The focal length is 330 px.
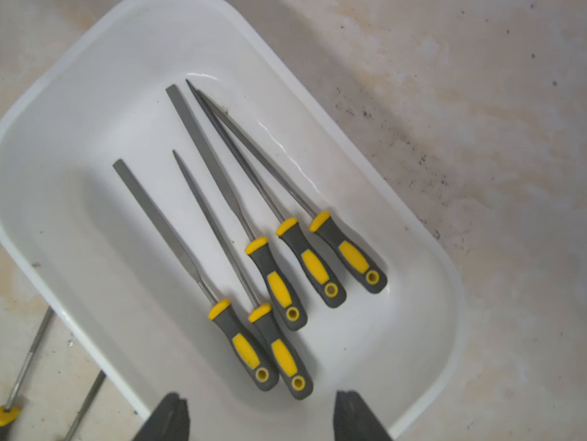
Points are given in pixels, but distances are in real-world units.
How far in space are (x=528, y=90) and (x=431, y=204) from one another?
3.93 inches

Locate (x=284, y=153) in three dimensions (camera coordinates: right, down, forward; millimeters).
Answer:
(-7, -43, 226)

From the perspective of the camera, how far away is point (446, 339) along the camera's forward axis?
184 millimetres

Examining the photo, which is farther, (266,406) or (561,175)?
(561,175)

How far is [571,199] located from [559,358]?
100 mm

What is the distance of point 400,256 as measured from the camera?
227mm

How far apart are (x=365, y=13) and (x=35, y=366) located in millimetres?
328

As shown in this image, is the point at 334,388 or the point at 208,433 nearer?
the point at 208,433

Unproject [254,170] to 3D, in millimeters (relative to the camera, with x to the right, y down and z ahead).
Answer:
(-28, -33, 227)

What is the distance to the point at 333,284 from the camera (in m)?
0.216

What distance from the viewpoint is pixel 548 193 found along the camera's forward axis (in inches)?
9.59

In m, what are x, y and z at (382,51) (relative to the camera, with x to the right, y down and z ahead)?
(0.061, -0.111, 0.234)

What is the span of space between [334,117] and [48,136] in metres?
0.180

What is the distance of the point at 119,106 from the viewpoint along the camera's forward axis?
0.202 metres

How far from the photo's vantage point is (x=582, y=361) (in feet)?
0.810

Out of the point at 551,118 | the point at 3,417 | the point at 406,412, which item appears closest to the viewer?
the point at 406,412

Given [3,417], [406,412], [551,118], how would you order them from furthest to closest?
[551,118]
[3,417]
[406,412]

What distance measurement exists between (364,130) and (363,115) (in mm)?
10

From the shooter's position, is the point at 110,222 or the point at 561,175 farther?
the point at 561,175

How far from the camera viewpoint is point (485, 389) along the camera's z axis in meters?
0.242

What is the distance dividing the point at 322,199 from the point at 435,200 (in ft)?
0.257

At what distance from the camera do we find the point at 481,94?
239 mm

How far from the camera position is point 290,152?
0.226 metres
